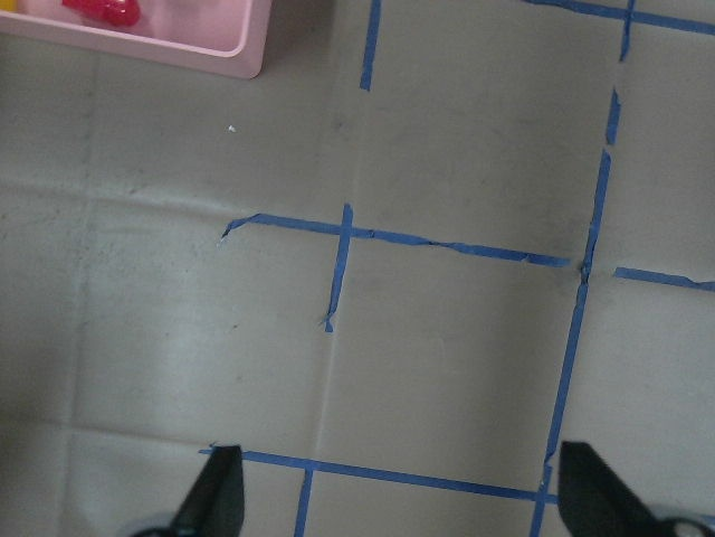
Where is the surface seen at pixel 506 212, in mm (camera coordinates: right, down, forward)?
(141, -54, 501)

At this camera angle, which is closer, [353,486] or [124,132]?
[124,132]

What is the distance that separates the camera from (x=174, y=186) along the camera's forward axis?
497 millimetres

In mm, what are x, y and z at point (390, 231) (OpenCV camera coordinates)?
(30, -36, 502)

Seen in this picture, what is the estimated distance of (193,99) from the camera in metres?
0.49

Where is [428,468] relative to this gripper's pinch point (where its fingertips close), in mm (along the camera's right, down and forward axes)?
(58, 145, 367)

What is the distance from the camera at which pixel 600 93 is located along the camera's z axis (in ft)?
1.61

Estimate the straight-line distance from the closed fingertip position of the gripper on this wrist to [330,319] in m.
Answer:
0.35

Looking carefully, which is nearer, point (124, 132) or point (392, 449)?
point (124, 132)

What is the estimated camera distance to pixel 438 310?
1.676ft

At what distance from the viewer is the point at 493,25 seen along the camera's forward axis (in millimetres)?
483

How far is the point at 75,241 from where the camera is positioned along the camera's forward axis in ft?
1.65

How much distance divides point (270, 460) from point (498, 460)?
0.23m

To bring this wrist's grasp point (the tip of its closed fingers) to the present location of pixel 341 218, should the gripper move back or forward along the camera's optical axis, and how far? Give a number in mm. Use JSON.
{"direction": "forward", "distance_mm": 341}

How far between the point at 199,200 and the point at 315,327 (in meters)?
0.17

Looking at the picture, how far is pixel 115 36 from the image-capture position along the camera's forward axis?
1.262 feet

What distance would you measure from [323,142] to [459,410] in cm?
29.5

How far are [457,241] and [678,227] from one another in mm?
215

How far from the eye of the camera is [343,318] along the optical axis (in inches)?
20.12

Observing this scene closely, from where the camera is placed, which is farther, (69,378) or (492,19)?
(69,378)

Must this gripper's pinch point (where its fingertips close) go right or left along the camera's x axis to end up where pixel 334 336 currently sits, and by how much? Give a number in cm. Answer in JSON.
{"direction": "left", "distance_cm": 3.7}

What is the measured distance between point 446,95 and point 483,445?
1.136 feet

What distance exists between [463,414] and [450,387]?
3.1 centimetres

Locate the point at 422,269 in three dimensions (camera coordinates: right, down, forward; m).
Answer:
(0.061, 0.001, 0.506)

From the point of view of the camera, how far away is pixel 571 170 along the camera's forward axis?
49.7 centimetres
